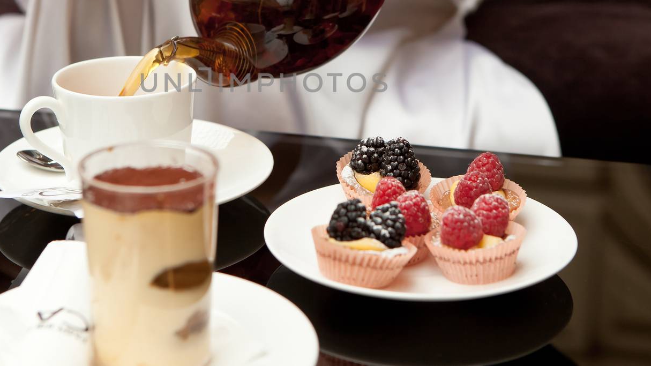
[request] The white teacup and the white plate located at (424,275): which is the larger item? Use a full sentence.
[reply] In the comparison of the white teacup and the white plate located at (424,275), the larger is the white plate.
[request] Which is farther out, the glass teapot located at (277,6) or the white plate located at (424,275)? Use a full sentence.
[reply] Out of the glass teapot located at (277,6) and the white plate located at (424,275), the one further from the camera is the glass teapot.
[request] What length does the mini tart located at (359,261) have? Use a full sentence.
[reply] Based on the photo, the length of the mini tart located at (359,261) is estimated at 46 mm.
